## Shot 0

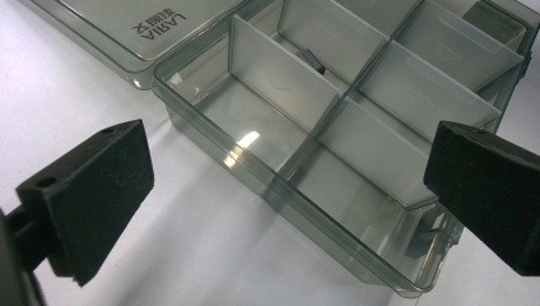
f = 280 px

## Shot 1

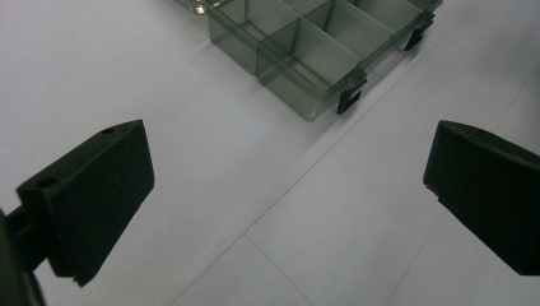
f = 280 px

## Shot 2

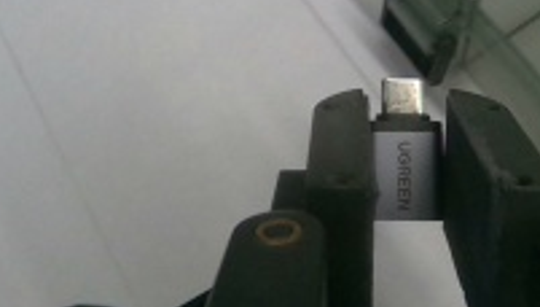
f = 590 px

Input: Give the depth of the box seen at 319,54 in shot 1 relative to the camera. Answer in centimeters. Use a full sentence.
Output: The box seen at 319,54 in shot 1 has a depth from the camera of 23.3 cm.
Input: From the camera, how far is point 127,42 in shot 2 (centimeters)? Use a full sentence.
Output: Point 127,42 in shot 2 appears at a camera distance of 20.2 cm.
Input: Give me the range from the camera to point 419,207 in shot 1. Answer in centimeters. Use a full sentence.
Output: In camera coordinates, point 419,207 in shot 1 has a depth of 20.3 cm.
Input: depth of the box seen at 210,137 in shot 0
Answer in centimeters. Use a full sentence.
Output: The distance between the camera and the box seen at 210,137 in shot 0 comes out to 10.7 cm.
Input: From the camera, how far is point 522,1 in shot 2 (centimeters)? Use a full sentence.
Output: The z-distance from the camera to point 522,1 in shot 2 is 15.1 cm.
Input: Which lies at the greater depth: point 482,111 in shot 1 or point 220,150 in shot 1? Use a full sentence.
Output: As for point 482,111 in shot 1 and point 220,150 in shot 1, the farther away is point 482,111 in shot 1.
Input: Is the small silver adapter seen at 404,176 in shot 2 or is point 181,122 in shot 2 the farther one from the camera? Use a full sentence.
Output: In terms of distance to the camera, between the small silver adapter seen at 404,176 in shot 2 and point 181,122 in shot 2 the larger belongs to point 181,122 in shot 2.
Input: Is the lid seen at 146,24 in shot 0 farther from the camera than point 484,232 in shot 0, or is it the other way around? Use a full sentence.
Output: Of the lid seen at 146,24 in shot 0 and point 484,232 in shot 0, the one farther from the camera is the lid seen at 146,24 in shot 0.
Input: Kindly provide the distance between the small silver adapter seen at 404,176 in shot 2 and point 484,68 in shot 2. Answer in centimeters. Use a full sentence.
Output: From the small silver adapter seen at 404,176 in shot 2 to point 484,68 in shot 2 it is 6.7 cm.
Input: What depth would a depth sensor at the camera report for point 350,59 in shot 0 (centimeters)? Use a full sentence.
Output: The image puts point 350,59 in shot 0 at a depth of 16.1 cm.
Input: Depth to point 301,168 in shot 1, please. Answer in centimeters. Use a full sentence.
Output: The distance from the camera to point 301,168 in shot 1 is 20.6 cm.
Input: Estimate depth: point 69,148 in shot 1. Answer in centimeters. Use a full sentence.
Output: The camera is separated from point 69,148 in shot 1 by 19.1 cm.
